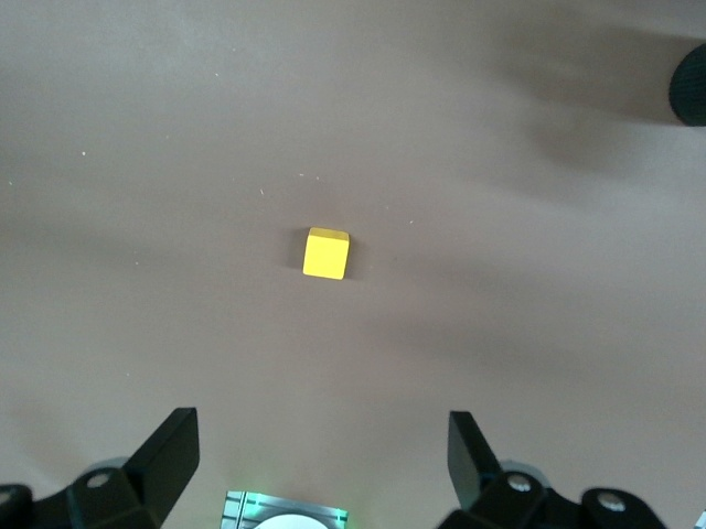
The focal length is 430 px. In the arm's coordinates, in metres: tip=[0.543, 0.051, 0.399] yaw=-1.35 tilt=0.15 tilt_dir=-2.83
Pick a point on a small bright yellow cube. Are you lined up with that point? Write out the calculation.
Small bright yellow cube: pixel (327, 245)
Where the gripper would land: (339, 236)
Offset right in the picture ≈ -0.014 m
Offset up in the picture ≈ -0.008 m
Picture right, in the arm's axes = (cos(yaw), sin(yaw)) = (cos(-1.35), sin(-1.35)) = (0.219, -0.976)
Picture up, in the arm's axes = (-sin(yaw), cos(yaw)) = (0.976, 0.219)
Move = offset right * picture right + offset up * picture up = -0.014 * (0.219, -0.976) + (-0.008) * (0.976, 0.219) = (-0.011, 0.012) m
Target = tip + move = (0.543, 0.051) + (-0.011, 0.012) = (0.532, 0.063) m
Distance to move = sqrt((-0.011)^2 + 0.012^2) = 0.016 m
Lined up (within 0.02 m)? 0.016 < 0.02, so yes
